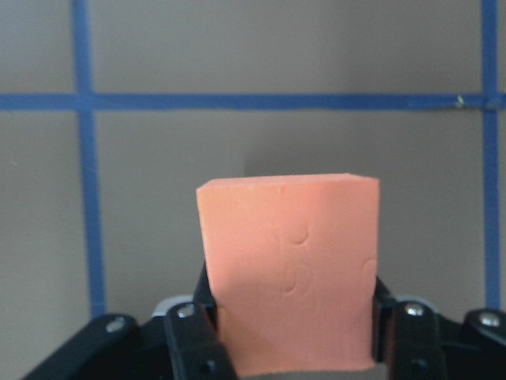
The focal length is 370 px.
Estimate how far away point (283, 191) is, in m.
0.12
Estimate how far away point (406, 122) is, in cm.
22.9
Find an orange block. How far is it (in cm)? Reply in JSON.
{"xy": [290, 241], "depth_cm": 12.3}
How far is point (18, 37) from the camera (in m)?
0.22
